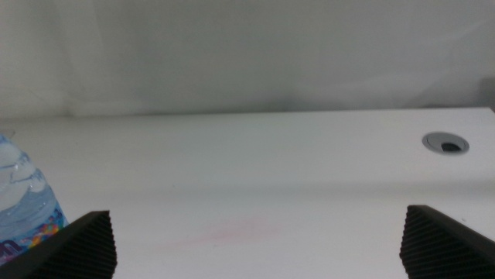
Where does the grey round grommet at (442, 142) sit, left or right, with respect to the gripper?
right

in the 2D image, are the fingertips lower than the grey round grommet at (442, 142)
yes

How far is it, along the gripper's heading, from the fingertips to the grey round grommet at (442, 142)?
0.352 metres

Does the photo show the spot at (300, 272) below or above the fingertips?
below

